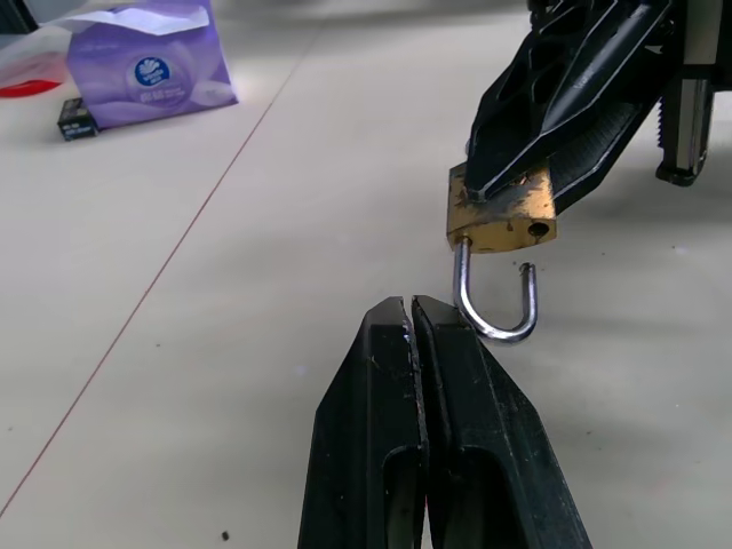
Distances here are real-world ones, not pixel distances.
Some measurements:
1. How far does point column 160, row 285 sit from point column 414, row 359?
204mm.
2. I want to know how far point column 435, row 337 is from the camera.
73mm.
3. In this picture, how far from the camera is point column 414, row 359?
72mm.
